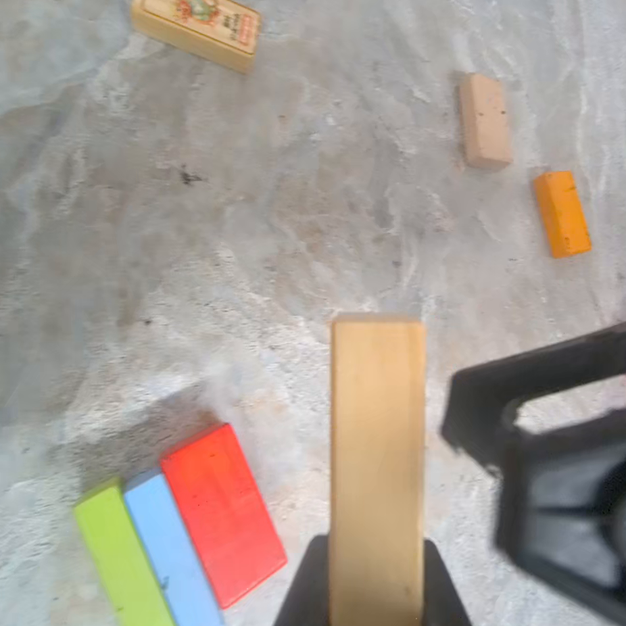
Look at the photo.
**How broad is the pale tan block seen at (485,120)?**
Roughly 3.6 cm

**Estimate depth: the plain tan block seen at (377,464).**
Roughly 6.9 cm

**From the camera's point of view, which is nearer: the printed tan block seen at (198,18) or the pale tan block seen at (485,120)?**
The printed tan block

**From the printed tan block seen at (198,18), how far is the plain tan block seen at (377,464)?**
Roughly 24.4 cm

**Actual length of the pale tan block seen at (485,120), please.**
Roughly 6.4 cm

